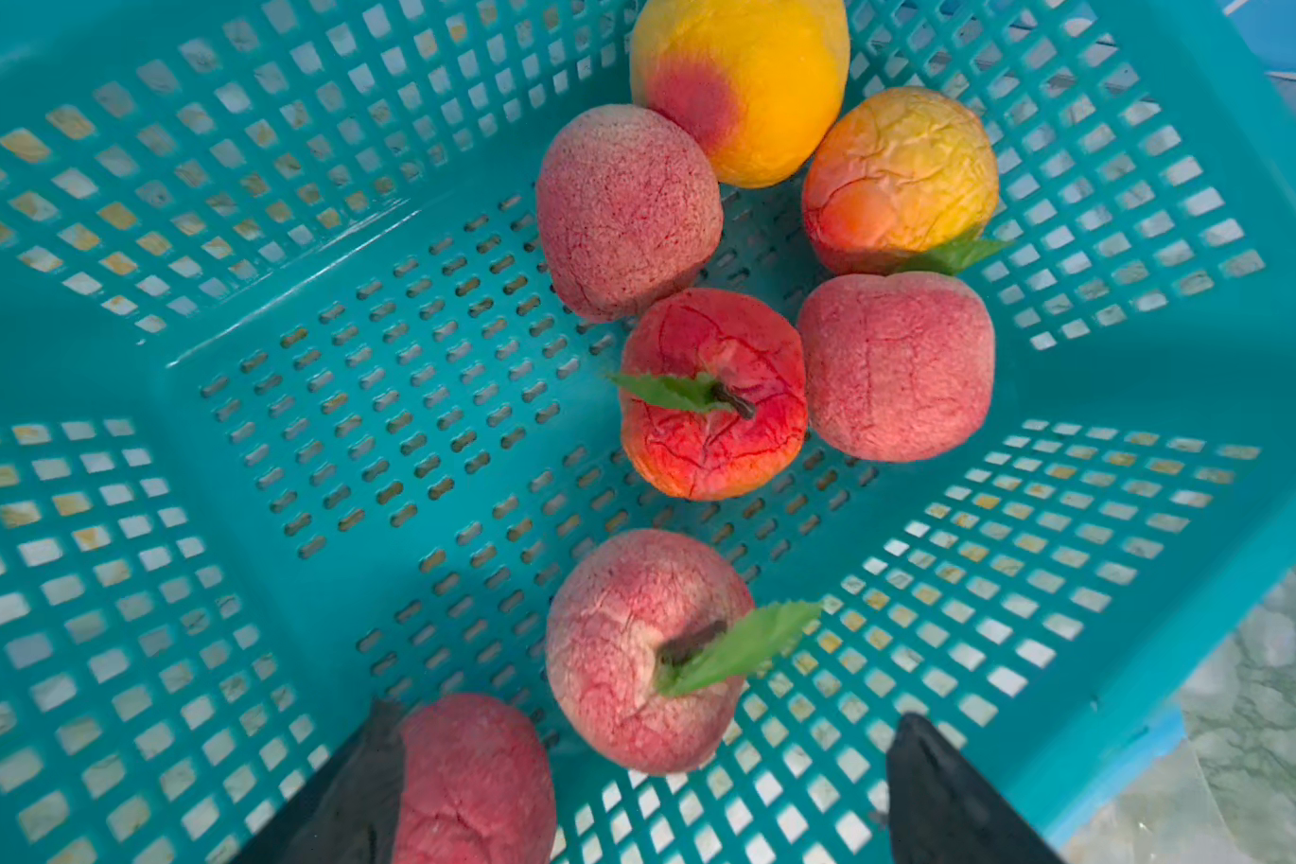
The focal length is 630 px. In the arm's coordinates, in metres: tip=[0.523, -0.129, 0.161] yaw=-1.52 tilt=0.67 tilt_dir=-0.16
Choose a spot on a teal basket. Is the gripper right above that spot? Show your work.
Teal basket: pixel (160, 459)
Where the gripper would land: (582, 640)
Error right in the image: about -0.138 m
Error up in the image: about 0.049 m
Image right, in the arm's axes = (cos(yaw), sin(yaw)) = (cos(-1.52), sin(-1.52)) = (0.051, -0.999)
Image up, in the arm's axes = (-sin(yaw), cos(yaw)) = (0.999, 0.051)
Move = error right * image right + error up * image up = -0.138 * (0.051, -0.999) + 0.049 * (0.999, 0.051) = (0.042, 0.140) m
Target = tip + move = (0.523, -0.129) + (0.042, 0.140) = (0.565, 0.011) m
Length of the move = sqrt(0.042^2 + 0.140^2) = 0.146 m
Lined up (within 0.02 m)? 0.146 >= 0.02, so no
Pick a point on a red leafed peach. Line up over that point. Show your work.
Red leafed peach: pixel (709, 451)
Where the gripper would land: (582, 640)
Error right in the image: about 0.038 m
Error up in the image: about 0.050 m
Image right, in the arm's axes = (cos(yaw), sin(yaw)) = (cos(-1.52), sin(-1.52)) = (0.051, -0.999)
Image up, in the arm's axes = (-sin(yaw), cos(yaw)) = (0.999, 0.051)
Move = error right * image right + error up * image up = 0.038 * (0.051, -0.999) + 0.050 * (0.999, 0.051) = (0.052, -0.035) m
Target = tip + move = (0.523, -0.129) + (0.052, -0.035) = (0.575, -0.164) m
Length of the move = sqrt(0.052^2 + (-0.035)^2) = 0.063 m
Lined up to begin with (within 0.02 m)? 0.063 >= 0.02, so no
